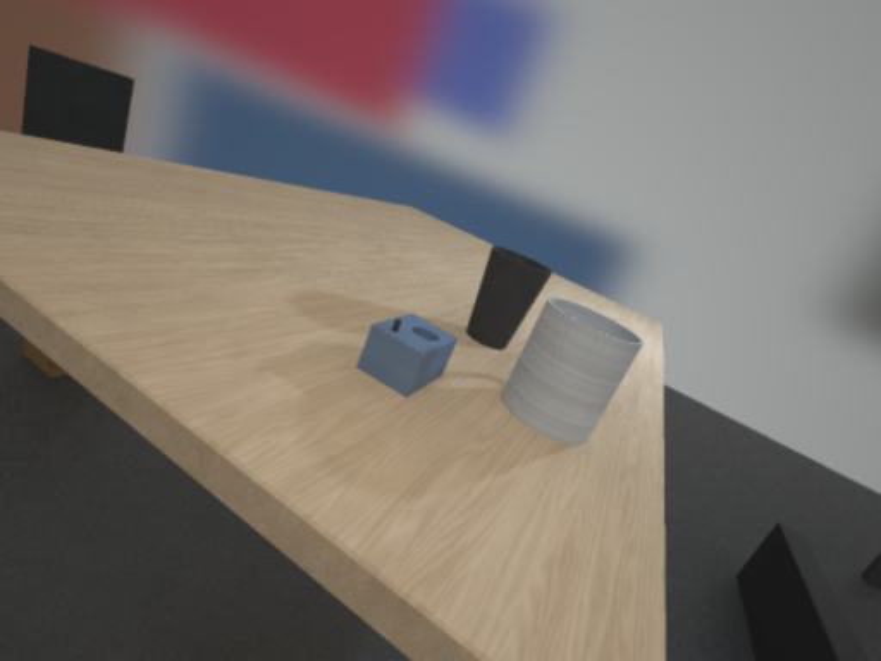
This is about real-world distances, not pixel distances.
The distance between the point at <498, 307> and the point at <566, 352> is 0.172m.
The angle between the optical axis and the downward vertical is 72°.
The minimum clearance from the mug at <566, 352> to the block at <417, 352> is 0.061m.
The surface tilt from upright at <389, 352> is 0°.
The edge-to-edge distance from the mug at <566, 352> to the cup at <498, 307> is 0.052m.
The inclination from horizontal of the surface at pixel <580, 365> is 90°.
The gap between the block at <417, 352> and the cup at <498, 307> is 0.135m.
